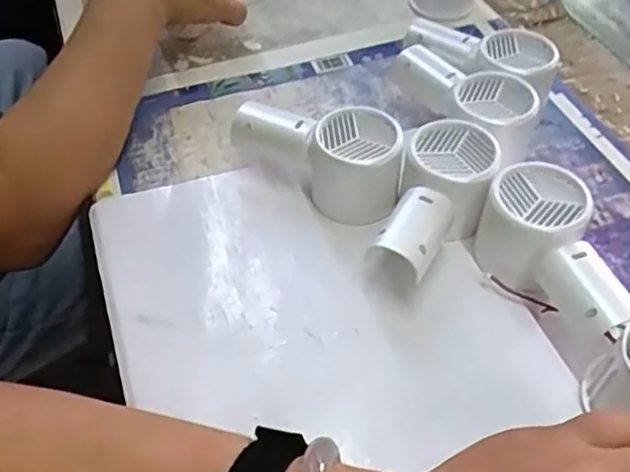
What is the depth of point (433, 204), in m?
0.369
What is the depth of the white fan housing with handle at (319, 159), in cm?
42.7
